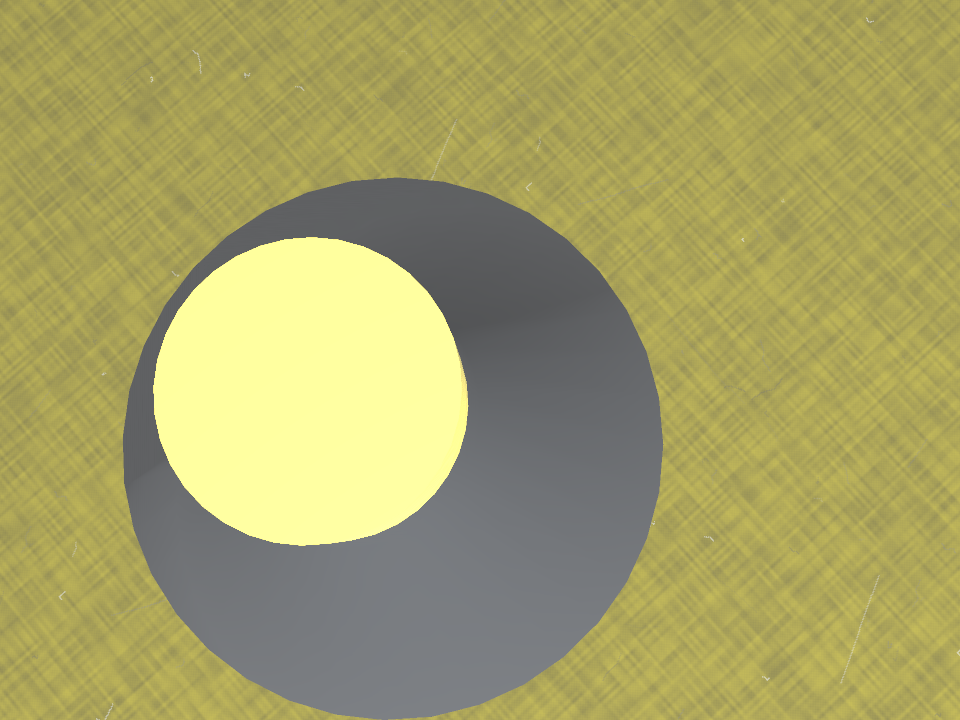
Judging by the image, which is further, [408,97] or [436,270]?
[408,97]

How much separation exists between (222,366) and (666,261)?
1.087ft

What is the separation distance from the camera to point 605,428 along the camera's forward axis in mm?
172

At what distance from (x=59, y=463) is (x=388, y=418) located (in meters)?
0.346

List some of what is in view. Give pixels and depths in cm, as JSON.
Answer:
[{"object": "bottle", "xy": [388, 433], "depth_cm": 11.4}]

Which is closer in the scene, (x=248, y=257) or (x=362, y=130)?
(x=248, y=257)

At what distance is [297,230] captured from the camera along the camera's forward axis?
174 millimetres

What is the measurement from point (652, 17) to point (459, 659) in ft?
1.080

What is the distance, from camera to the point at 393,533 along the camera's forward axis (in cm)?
13.4

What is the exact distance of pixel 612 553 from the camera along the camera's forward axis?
0.181 metres

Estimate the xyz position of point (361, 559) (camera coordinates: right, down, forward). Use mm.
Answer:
(-14, 24, 141)

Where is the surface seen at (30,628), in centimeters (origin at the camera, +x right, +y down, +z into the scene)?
(-15.9, 9.5, 42.1)

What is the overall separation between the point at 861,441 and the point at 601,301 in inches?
10.37

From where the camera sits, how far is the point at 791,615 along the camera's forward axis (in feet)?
1.357

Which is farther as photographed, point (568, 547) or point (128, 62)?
point (128, 62)

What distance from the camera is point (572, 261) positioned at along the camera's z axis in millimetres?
190

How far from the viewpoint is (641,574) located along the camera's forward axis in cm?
41.7

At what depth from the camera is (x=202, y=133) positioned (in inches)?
17.44
